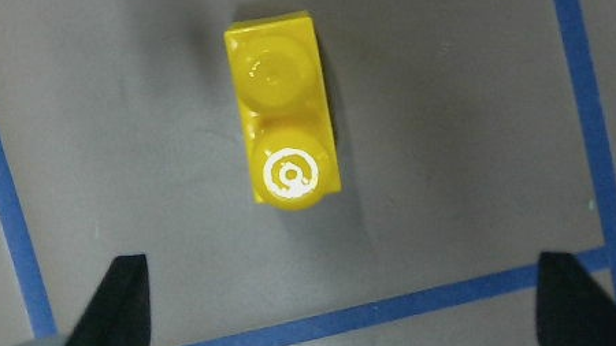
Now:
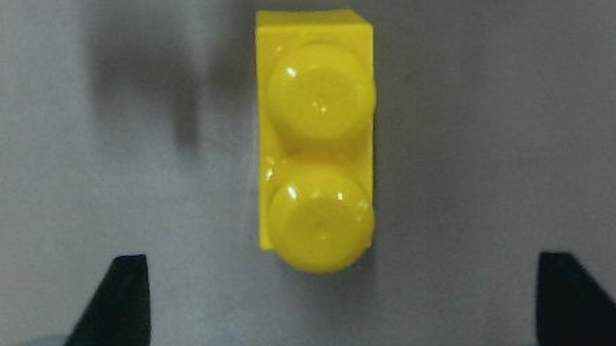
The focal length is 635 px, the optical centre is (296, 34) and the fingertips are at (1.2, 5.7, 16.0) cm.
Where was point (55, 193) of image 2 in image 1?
[97, 189]
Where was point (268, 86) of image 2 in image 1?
[235, 74]
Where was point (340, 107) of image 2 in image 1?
[287, 79]
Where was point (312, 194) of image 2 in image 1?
[280, 151]
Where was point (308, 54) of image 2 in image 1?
[260, 44]
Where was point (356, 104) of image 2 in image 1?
[299, 74]
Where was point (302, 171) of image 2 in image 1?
[273, 137]
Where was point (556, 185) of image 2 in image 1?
[501, 128]
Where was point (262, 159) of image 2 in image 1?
[245, 135]
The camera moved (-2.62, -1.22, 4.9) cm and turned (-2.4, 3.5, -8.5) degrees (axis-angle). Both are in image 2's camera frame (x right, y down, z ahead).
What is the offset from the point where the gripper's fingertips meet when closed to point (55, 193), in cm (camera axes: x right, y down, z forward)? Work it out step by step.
In image 1: (97, 189)
Lens distortion: small
Corrected for the turn = (97, 189) rotated by (2.4, -3.5, 8.5) degrees = (36, 130)
Parallax in y = 130 - 193 = -63 px
Pixels from centre = 130 - 34 = 96 px
Depth = (focal length * move down - pixels from centre * move ahead) / parallax = (635 * (-1.22) - 96 * 4.9) / (-63) = (-774.7 - 470.4) / (-63) = -1245.1 / (-63) = 19.8 cm
Right of the camera = (x - centre x) * depth / focal length = (55 - 296) * 19.8 / 635 = -7.5 cm
Down from the camera = (y - centre y) * depth / focal length = (193 - 34) * 19.8 / 635 = 5.0 cm
From the fingertips = (right, down, depth) - fingertips = (-7.5, 5.0, 19.8) - (1.2, 5.7, 16.0) = (-8.7, -0.7, 3.8) cm
Between the fingers? no
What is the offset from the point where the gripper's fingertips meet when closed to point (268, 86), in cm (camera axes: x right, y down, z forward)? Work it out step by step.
In image 1: (235, 74)
Lens distortion: small
Corrected for the turn = (235, 74) rotated by (2.4, -3.5, 8.5) degrees = (193, 35)
Parallax in x = 193 - 268 = -75 px
Pixels from centre = 193 - 296 = -103 px
Depth = (focal length * move right - pixels from centre * move ahead) / parallax = (635 * (-2.62) - (-103) * 4.9) / (-75) = (-1663.7 - (-504.7)) / (-75) = -1159 / (-75) = 15.5 cm
Right of the camera = (x - centre x) * depth / focal length = (268 - 296) * 15.5 / 635 = -0.7 cm
Down from the camera = (y - centre y) * depth / focal length = (86 - 34) * 15.5 / 635 = 1.3 cm
From the fingertips = (right, down, depth) - fingertips = (-0.7, 1.3, 15.5) - (1.2, 5.7, 16.0) = (-1.9, -4.4, -0.5) cm
Between the fingers? no
